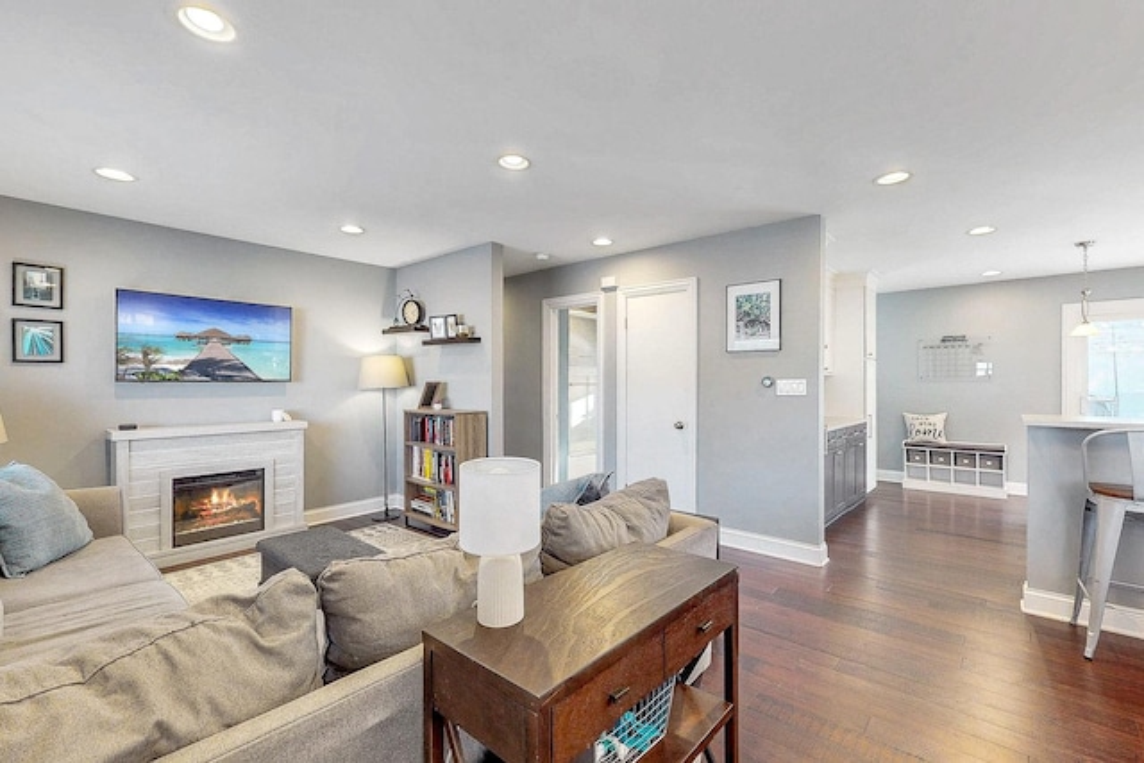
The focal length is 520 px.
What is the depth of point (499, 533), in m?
1.189
